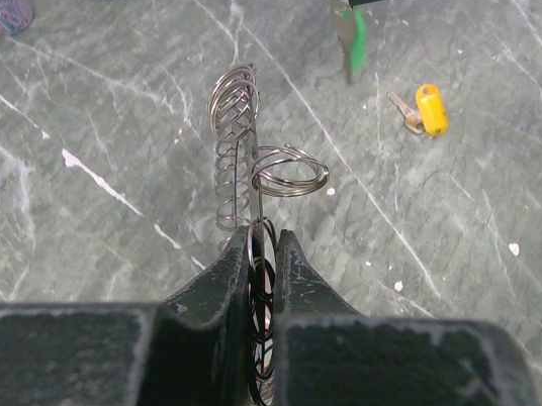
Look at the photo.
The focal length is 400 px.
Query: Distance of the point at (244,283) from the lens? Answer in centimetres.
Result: 9.3 centimetres from the camera.
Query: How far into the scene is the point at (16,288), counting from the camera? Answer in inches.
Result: Maybe 12.0 inches.
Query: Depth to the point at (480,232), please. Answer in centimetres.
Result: 32.5 centimetres.
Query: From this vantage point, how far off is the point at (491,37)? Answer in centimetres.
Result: It's roughly 41.5 centimetres from the lens.
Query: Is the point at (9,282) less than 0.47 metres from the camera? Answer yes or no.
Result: Yes.
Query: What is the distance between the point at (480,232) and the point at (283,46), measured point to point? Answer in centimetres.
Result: Close to 26.0 centimetres.
